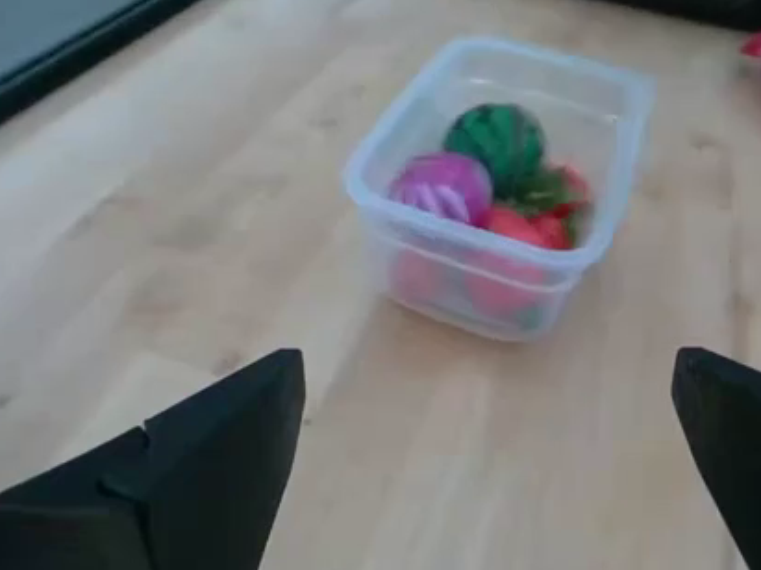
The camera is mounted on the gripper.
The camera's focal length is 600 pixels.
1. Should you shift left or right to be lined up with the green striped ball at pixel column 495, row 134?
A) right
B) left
A
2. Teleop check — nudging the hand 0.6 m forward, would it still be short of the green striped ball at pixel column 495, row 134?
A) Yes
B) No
B
